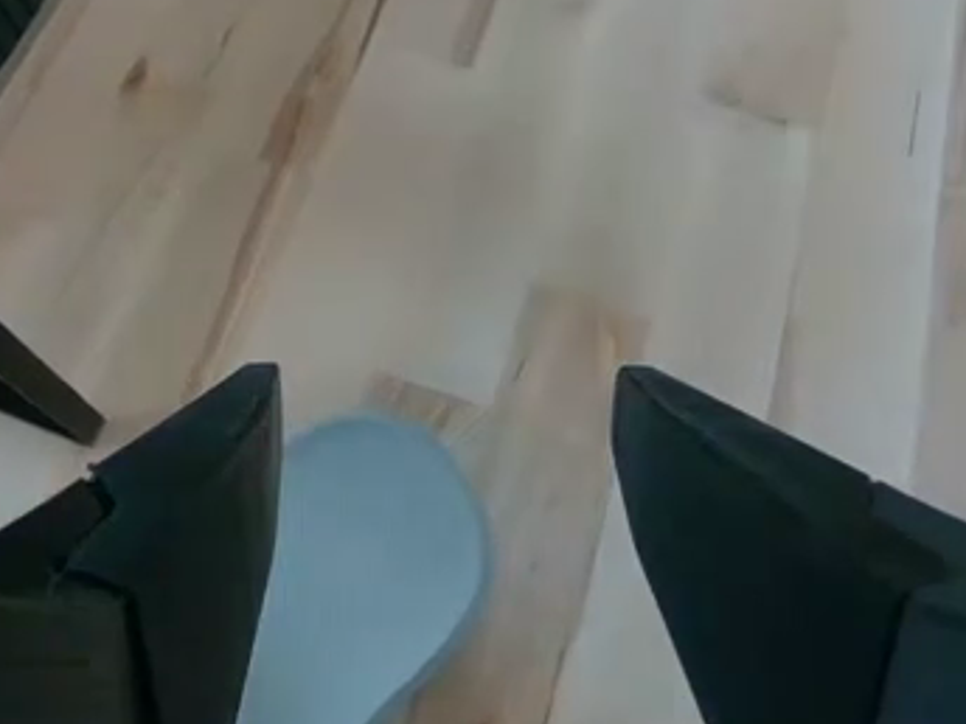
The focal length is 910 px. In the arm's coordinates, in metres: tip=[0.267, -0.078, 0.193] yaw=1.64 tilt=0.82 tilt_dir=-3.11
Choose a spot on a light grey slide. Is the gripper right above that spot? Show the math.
Light grey slide: at (360, 571)
Going straight down, the gripper lands at: (384, 575)
Error right in the picture ≈ -0.007 m
Error up in the picture ≈ 0.001 m
Picture right, in the arm's axes = (cos(yaw), sin(yaw)) = (cos(1.64), sin(1.64)) = (-0.069, 0.998)
Picture up, in the arm's axes = (-sin(yaw), cos(yaw)) = (-0.998, -0.069)
Move = error right · picture right + error up · picture up = -0.007 · (-0.069, 0.998) + 0.001 · (-0.998, -0.069) = (-0.001, -0.007) m
New position = tip + move = (0.267, -0.078) + (-0.001, -0.007) = (0.266, -0.085) m
Distance to move = √((-0.001)² + (-0.007)²) = 0.007 m
Lined up (within 0.02 m)? 0.007 < 0.02, so yes
